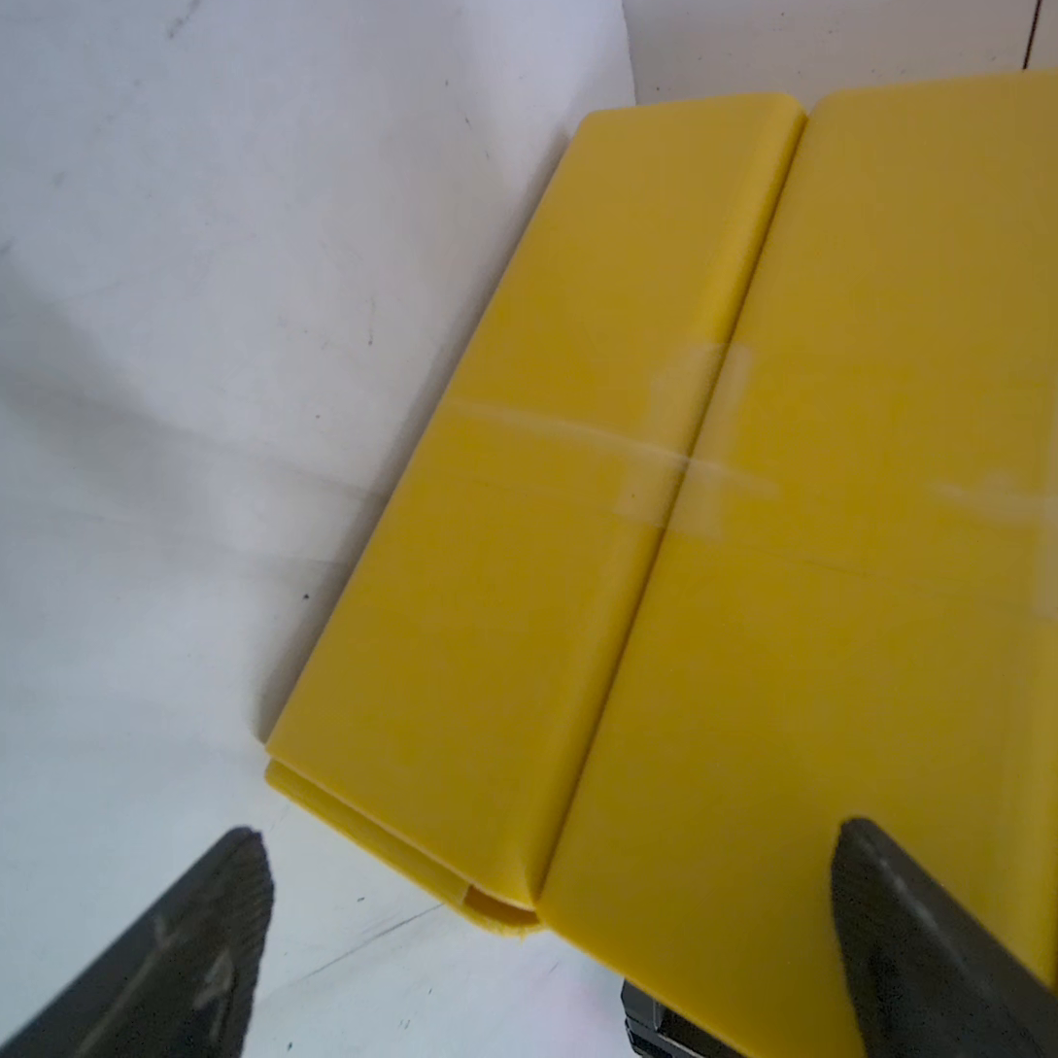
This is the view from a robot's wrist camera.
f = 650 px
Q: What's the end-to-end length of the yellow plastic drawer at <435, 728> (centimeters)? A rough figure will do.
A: approximately 20 cm
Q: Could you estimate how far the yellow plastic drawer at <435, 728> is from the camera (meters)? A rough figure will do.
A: approximately 0.14 m
